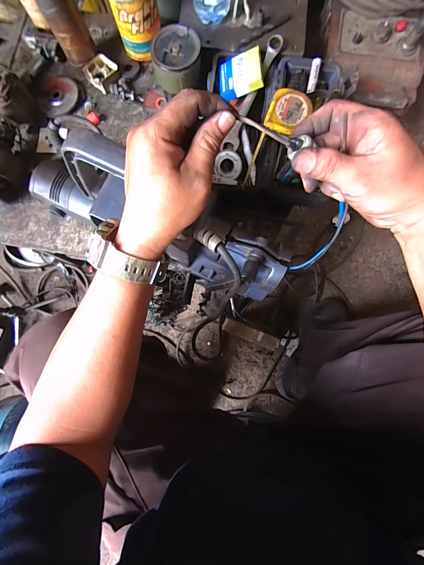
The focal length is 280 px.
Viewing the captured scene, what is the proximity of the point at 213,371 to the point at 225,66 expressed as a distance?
0.705m

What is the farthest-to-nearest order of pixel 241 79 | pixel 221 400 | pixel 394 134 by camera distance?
pixel 221 400 > pixel 241 79 > pixel 394 134

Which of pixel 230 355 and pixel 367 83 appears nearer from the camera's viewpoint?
pixel 367 83

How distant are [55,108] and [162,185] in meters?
0.534

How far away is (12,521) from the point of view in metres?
0.201

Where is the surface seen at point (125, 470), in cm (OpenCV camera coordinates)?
(-10.9, 23.7, 35.1)

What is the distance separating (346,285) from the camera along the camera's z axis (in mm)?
814

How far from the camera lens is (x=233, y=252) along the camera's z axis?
0.383m

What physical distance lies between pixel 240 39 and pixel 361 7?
0.291 metres

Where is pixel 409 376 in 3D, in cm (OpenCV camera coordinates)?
(24.1, 11.5, 34.1)

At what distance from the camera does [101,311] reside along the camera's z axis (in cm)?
25.9

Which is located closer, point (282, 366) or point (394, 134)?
point (394, 134)

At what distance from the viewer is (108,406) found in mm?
273

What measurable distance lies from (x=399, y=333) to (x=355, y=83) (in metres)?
0.422

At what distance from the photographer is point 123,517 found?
13.61 inches

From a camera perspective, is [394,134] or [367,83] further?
[367,83]

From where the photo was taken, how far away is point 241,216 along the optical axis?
52.7cm

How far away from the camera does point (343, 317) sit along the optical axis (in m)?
0.745

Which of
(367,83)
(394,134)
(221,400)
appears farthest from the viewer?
(221,400)

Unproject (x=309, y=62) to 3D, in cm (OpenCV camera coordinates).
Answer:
(17.6, -40.0, 50.7)

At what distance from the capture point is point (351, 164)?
9.08 inches

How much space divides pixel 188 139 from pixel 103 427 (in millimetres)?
283
